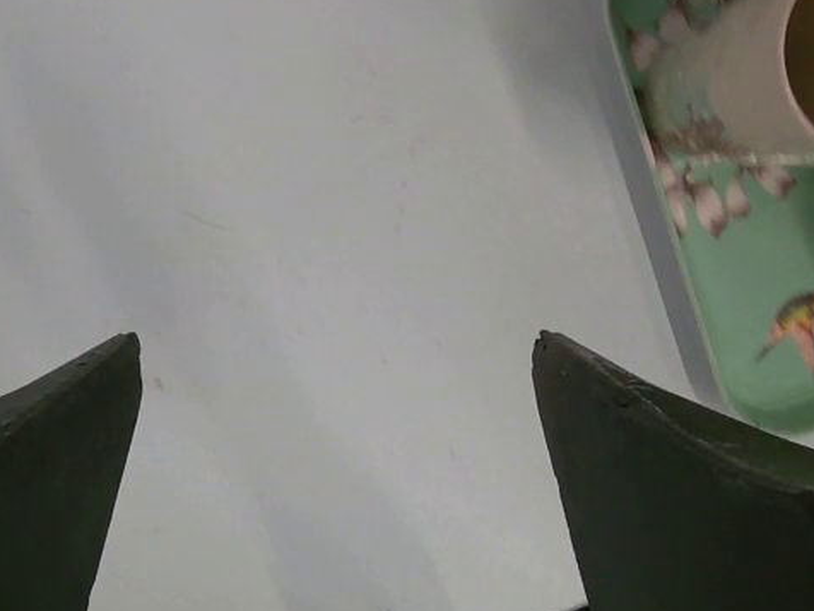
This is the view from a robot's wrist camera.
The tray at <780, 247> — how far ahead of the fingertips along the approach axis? 0.178 m
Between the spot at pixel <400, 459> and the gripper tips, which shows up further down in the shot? The spot at pixel <400, 459>
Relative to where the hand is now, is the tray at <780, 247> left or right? Right
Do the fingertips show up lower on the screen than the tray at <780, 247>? Yes
